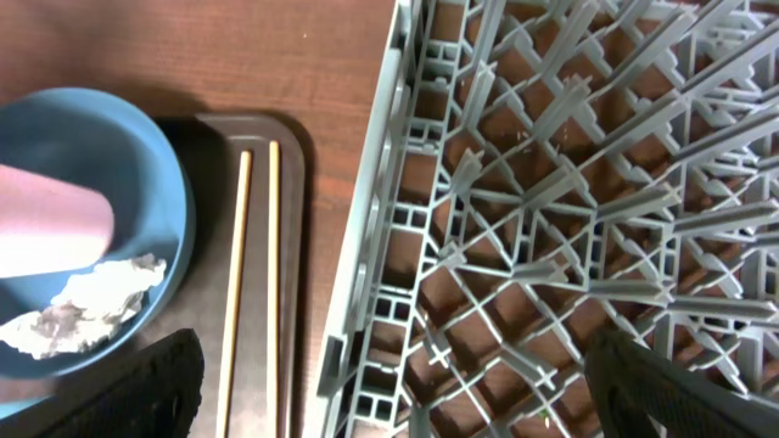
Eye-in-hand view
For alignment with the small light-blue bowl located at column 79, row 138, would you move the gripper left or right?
Left.
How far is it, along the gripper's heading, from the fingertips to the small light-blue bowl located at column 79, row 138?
Approx. 0.237 m.
